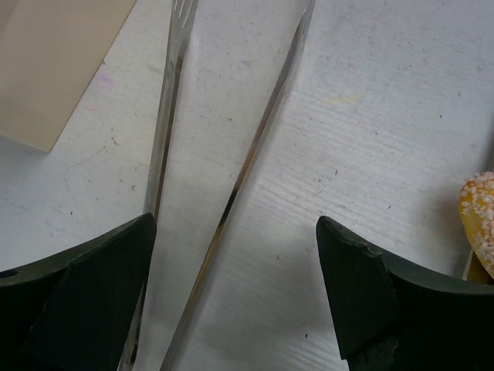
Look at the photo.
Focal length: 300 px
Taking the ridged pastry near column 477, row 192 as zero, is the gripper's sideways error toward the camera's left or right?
left
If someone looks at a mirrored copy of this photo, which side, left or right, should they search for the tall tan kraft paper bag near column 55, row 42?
right
